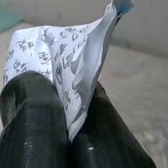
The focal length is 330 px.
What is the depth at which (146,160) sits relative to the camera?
0.067 metres

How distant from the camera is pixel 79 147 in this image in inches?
2.54

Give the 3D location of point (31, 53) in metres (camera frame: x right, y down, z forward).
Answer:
(-0.018, -0.011, 0.116)

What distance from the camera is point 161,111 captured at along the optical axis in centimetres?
105.0

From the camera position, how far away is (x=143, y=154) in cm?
6.7

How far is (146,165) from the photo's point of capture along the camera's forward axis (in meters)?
0.066

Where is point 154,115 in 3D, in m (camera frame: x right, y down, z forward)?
(0.199, 0.092, 1.021)

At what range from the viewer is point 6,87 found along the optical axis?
0.105 m

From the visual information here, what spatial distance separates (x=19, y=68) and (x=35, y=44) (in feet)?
0.038

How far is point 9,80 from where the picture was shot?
0.354 ft

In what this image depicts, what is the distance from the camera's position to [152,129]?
3.128 feet

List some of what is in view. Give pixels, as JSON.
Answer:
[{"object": "crumpled white printed paper", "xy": [62, 55]}]

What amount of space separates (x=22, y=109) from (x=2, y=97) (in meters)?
0.040
